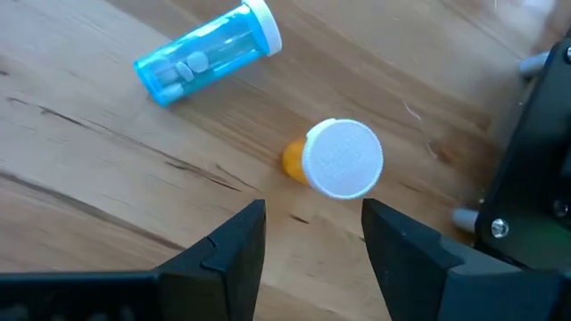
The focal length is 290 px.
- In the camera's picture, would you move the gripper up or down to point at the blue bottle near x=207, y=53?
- up
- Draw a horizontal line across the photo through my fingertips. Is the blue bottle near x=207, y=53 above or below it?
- above
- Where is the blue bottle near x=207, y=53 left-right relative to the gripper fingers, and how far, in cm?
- left: 4.8 cm
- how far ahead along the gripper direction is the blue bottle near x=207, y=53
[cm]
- 4.1 cm
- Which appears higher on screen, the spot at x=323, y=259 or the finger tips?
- the finger tips
